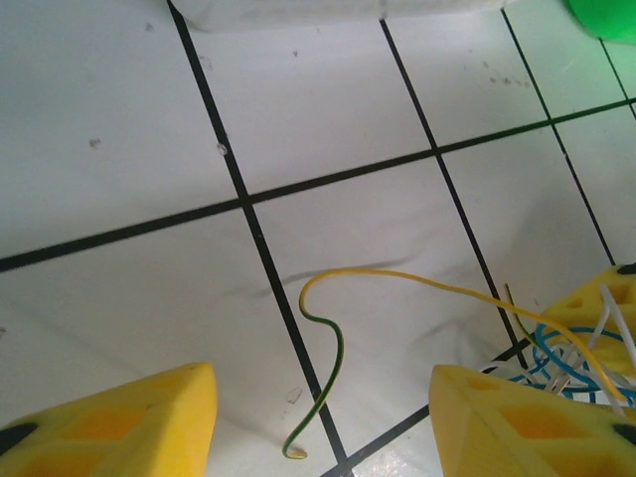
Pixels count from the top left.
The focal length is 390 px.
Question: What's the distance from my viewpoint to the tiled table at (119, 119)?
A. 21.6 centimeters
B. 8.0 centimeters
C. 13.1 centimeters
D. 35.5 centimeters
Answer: C.

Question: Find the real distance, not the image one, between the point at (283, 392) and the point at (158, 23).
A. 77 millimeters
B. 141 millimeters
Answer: B.

